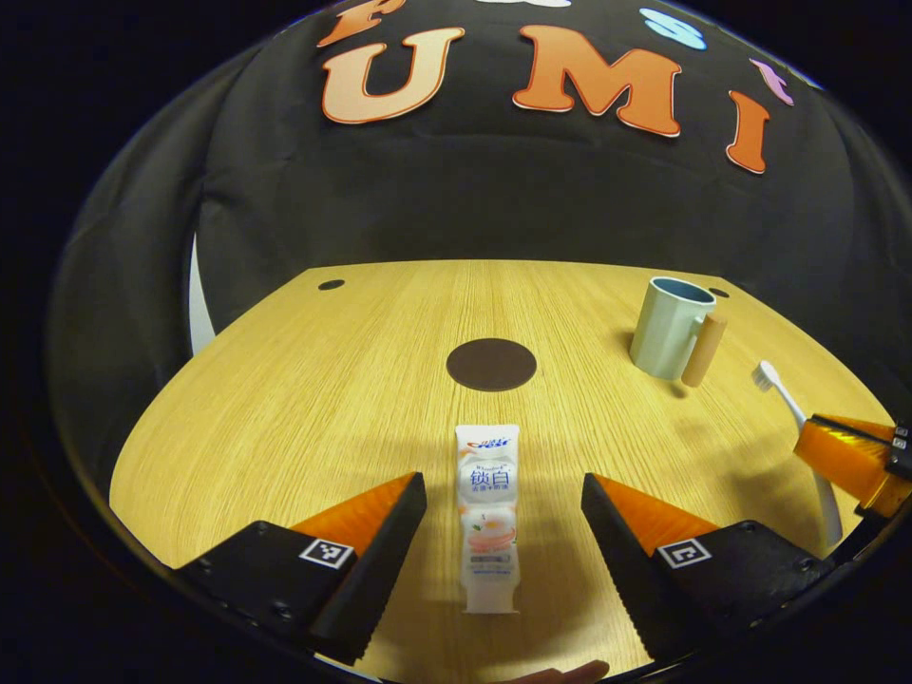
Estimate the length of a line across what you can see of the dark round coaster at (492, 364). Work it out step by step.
Actual size ≈ 10.3 cm
Edge pixels: (446, 365), (537, 365)
Size in pixels = 537 − 446 = 91 px
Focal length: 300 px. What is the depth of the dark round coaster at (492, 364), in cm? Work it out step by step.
Depth = focal length × actual size ÷ size in pixels = 300 × 10.3 ÷ 91 = 34.0 cm
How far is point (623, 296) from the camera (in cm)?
52.3
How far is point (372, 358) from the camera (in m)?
0.348
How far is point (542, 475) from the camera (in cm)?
21.5
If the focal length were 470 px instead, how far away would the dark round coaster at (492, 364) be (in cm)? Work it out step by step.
Depth = focal length × actual size ÷ size in pixels = 470 × 10.3 ÷ 91 = 53.2 cm
